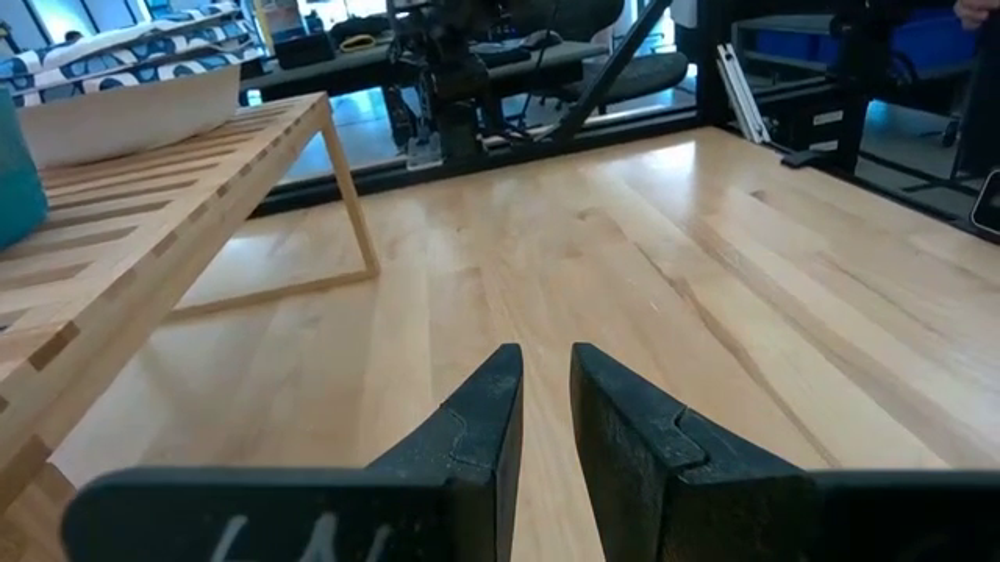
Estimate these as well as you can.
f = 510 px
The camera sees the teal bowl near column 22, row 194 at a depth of seven inches.
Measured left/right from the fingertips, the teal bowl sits seven inches to the left.
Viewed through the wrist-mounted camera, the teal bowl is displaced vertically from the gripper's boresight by one inch up.
